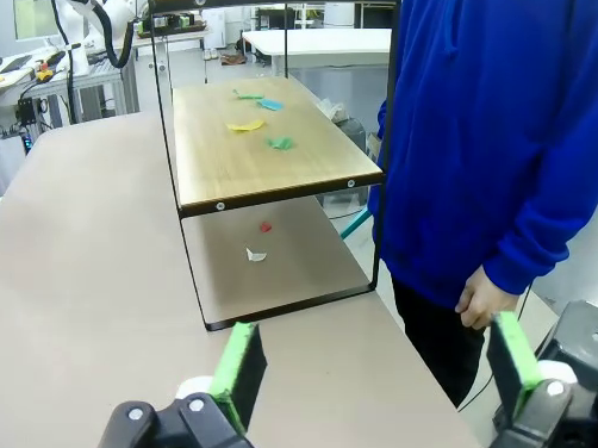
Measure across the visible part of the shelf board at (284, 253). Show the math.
True span ≈ 20.6 cm
Edges: (194, 276), (340, 240)
Apparent span = √((340 − 194)² + (276 − 240)²) = 150 px
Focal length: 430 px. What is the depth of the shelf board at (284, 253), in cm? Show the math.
Distance from the camera = focal length × true span / apparent span = 430 × 20.6 / 150 = 59.1 cm
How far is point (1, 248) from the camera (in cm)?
51.9
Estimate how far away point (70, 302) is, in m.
0.451
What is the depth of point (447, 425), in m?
0.361
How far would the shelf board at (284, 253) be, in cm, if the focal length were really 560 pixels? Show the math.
Distance from the camera = focal length × true span / apparent span = 560 × 20.6 / 150 = 76.9 cm
